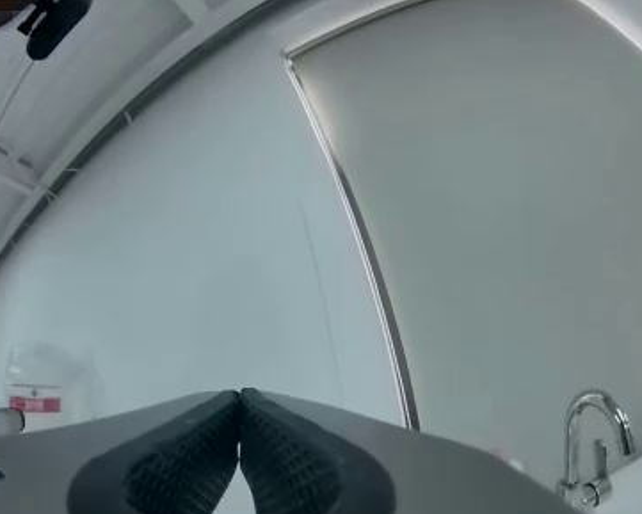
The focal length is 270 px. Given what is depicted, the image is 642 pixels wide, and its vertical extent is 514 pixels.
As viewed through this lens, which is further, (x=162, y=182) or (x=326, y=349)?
(x=162, y=182)

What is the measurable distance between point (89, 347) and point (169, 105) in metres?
1.30

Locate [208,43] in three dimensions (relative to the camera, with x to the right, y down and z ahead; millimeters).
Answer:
(-566, -1268, 1231)

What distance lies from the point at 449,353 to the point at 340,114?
34.94 inches

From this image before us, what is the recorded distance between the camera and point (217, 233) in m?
0.76

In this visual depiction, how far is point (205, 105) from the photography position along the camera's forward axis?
1.05m

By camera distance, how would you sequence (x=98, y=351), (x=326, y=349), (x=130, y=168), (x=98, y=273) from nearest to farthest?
(x=326, y=349), (x=98, y=351), (x=98, y=273), (x=130, y=168)

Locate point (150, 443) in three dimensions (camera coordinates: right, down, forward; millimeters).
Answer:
(-46, 56, 58)

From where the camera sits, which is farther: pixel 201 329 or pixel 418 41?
pixel 418 41

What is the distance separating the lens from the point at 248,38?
3.768ft

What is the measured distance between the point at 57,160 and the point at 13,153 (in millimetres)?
566

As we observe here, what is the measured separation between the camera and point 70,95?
1106mm

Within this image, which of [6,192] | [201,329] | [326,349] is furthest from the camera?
[6,192]

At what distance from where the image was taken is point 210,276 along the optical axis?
717 mm

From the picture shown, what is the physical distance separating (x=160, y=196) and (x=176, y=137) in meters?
0.32

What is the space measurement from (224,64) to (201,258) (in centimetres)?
105.6

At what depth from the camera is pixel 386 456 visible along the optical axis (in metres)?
0.08

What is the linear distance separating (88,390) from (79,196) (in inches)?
52.47

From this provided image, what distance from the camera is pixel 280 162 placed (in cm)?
77.6

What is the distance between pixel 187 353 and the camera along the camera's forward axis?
0.65 meters

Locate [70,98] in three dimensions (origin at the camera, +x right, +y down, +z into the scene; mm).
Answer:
(-1594, -1123, 1126)

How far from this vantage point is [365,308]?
1.869 ft
